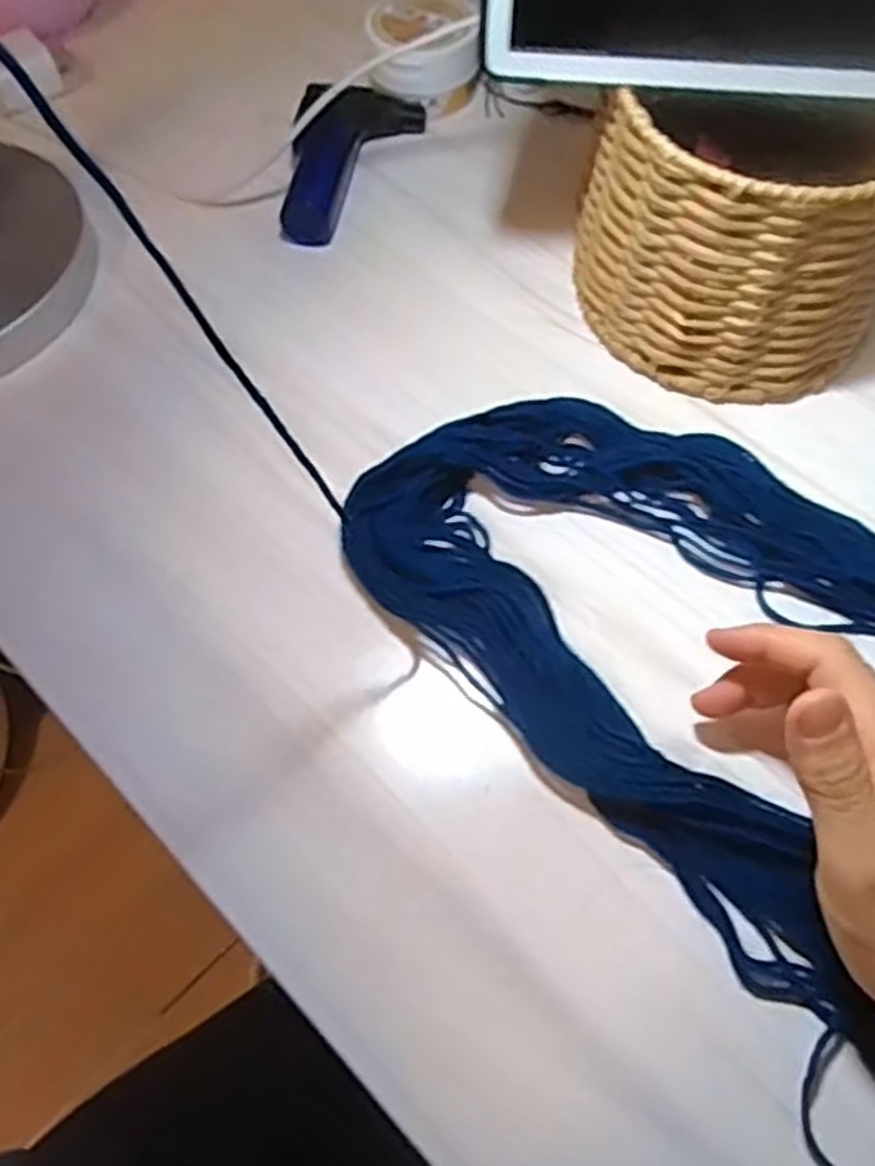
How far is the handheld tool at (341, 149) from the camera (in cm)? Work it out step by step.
Edge pixels: (316, 82), (316, 248)
Physical size across the line of sight ≈ 9.2 cm
Size in the image = 248 − 82 = 166 px
Focal length ≈ 840 px
Depth = focal length × physical size / size in the image = 840 × 9.2 / 166 = 46.6 cm
